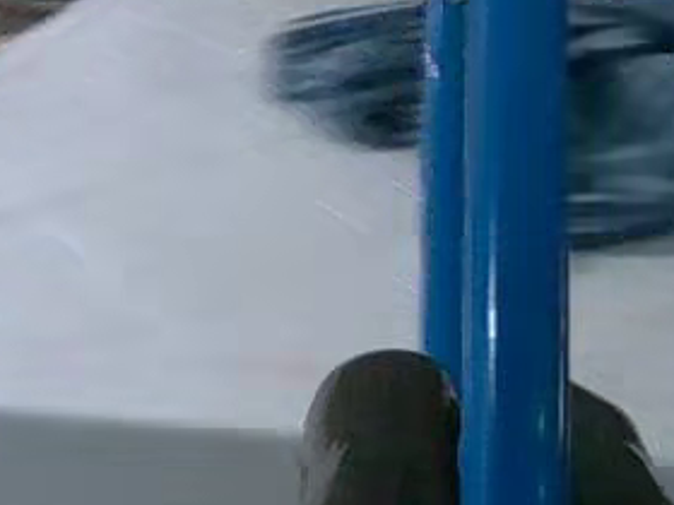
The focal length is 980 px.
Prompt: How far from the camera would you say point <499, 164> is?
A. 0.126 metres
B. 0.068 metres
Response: B

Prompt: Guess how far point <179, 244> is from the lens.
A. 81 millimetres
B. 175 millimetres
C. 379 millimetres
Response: C

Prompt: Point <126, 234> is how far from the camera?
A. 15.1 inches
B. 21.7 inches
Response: A

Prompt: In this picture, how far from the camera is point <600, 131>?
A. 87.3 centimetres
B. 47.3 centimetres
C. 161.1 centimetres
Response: B

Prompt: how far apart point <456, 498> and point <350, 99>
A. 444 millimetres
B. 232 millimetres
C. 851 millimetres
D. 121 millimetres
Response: A

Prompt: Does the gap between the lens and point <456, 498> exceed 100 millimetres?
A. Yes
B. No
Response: B

